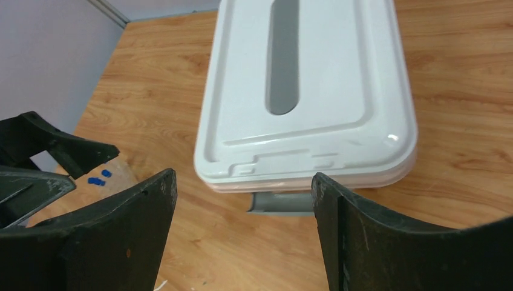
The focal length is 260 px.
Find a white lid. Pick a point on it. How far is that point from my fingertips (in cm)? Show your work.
Where the fingertips would meet: at (243, 175), depth ≈ 14.9 cm
White lid: at (344, 136), depth ≈ 21.8 cm
Ahead = object depth - fingertip depth = 21.8 - 14.9 = 6.9 cm
Right of the fingertips ≈ 8.2 cm
Down from the fingertips ≈ -2.5 cm
Distance = √(ahead² + right² + down²) = √(6.9² + 8.2² + (-2.5)²) = 11.0 cm
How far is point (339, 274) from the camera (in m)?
0.100
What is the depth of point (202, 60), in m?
0.598
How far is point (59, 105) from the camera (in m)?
0.794
